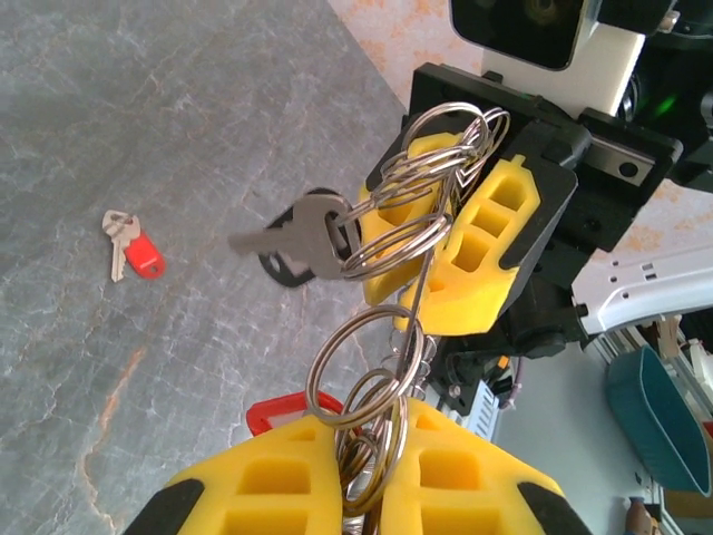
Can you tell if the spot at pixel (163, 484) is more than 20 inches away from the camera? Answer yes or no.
No
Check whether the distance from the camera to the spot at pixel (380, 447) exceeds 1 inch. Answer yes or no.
Yes
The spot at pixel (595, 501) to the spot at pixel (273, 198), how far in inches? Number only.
24.4
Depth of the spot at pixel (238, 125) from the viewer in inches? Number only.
16.8
